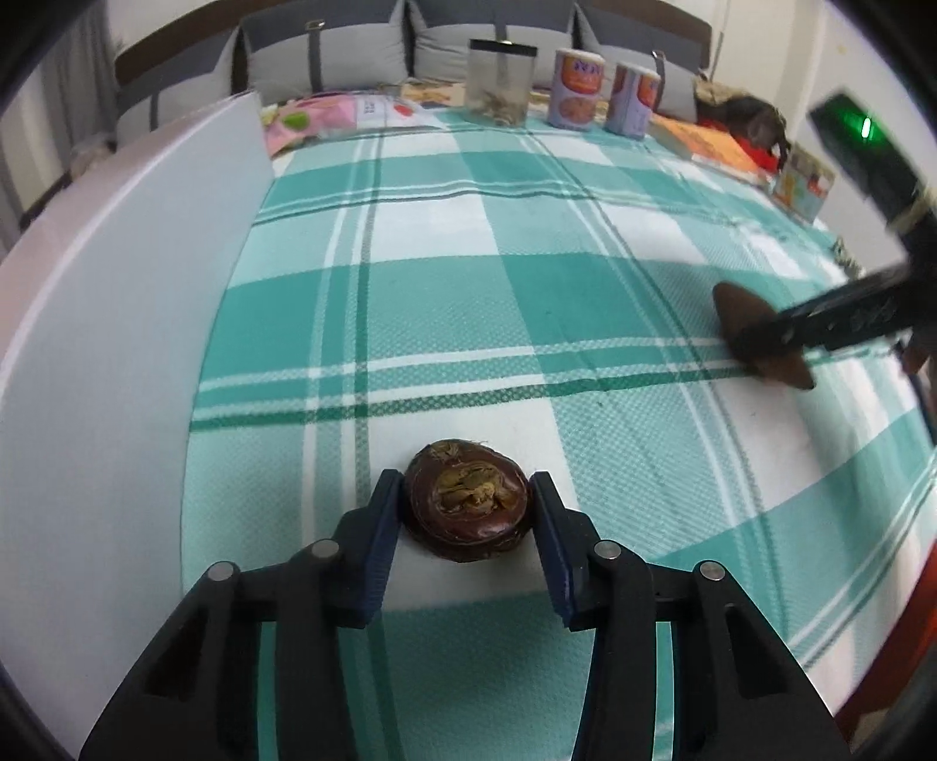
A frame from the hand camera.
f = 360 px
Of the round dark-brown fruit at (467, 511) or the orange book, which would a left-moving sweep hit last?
The round dark-brown fruit

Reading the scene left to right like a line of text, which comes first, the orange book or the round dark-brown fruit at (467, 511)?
The round dark-brown fruit

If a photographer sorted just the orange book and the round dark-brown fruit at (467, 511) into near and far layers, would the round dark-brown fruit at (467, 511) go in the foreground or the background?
The foreground

